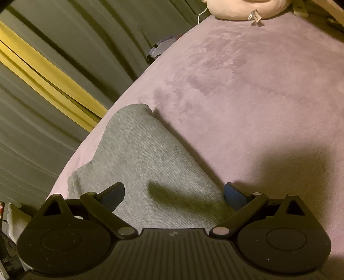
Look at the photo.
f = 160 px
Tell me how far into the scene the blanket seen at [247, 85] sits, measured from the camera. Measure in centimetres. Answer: Looks like 20.2cm.
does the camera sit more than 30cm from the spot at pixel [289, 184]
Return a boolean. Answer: false
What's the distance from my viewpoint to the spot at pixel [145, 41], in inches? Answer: About 38.0in from the camera.
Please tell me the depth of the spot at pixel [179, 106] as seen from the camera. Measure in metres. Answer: I'd estimate 0.263m.
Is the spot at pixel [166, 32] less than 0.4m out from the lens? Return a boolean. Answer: false
